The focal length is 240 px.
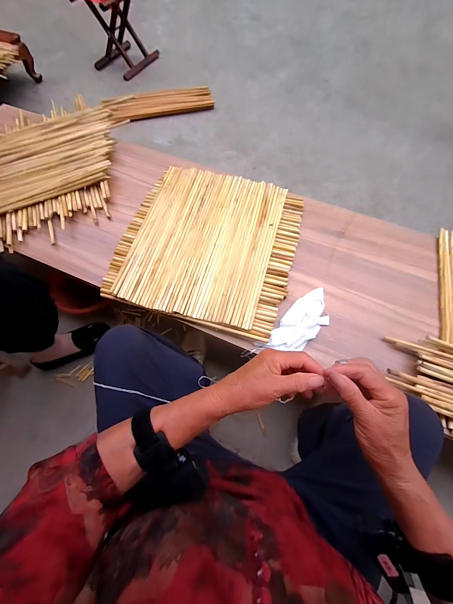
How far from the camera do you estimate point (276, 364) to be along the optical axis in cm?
28.7

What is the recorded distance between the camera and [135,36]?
1262 millimetres

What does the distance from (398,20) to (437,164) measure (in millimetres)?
1059

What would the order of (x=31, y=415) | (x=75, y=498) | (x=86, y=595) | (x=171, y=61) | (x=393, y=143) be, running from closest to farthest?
(x=86, y=595) → (x=75, y=498) → (x=31, y=415) → (x=393, y=143) → (x=171, y=61)

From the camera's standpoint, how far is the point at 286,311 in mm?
579

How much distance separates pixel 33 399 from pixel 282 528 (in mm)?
819

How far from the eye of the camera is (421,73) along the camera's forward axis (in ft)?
4.029

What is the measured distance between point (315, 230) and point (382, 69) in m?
1.274

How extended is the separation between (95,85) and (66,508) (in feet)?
6.017

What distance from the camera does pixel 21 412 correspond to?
747 mm

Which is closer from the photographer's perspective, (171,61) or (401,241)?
(401,241)

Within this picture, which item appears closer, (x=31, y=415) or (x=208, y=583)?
(x=208, y=583)

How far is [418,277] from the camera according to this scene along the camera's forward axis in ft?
2.031

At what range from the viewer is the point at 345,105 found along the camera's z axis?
121.0cm

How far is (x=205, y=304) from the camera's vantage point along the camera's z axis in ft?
1.874

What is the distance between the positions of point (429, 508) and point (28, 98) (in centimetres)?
198.1

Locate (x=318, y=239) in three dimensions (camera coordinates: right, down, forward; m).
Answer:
(0.247, -0.169, 0.657)

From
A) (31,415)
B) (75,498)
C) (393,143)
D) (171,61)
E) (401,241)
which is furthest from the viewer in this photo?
(171,61)

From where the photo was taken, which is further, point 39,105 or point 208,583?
point 39,105

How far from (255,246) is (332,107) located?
110.6cm

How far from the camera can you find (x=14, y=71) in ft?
4.087

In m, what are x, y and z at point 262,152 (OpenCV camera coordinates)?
(0.165, -0.692, 1.128)

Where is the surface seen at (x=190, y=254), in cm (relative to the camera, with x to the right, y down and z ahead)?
(-9.1, -12.1, 62.1)
